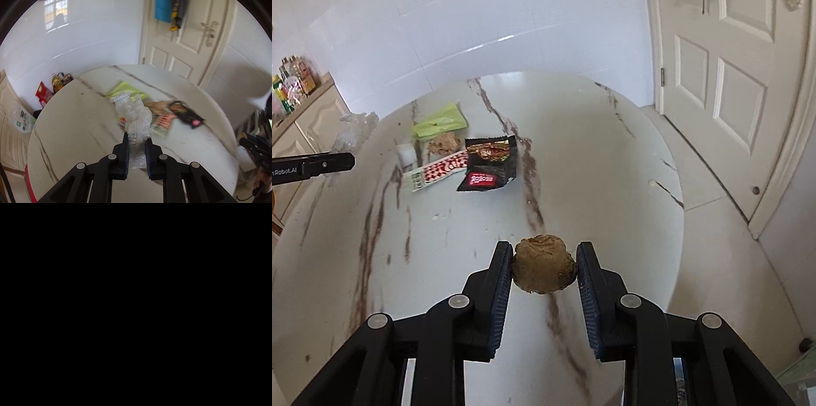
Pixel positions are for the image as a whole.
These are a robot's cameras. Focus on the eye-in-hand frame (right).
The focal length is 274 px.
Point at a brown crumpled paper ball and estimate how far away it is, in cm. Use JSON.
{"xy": [544, 268], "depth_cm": 10.7}
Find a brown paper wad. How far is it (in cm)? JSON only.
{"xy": [444, 143], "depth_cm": 29.1}
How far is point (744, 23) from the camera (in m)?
0.54
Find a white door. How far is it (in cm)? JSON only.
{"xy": [721, 76], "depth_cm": 78.0}
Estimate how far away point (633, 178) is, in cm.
20.3
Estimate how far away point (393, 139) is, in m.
0.36
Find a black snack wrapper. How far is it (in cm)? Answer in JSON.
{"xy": [490, 163], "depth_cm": 24.2}
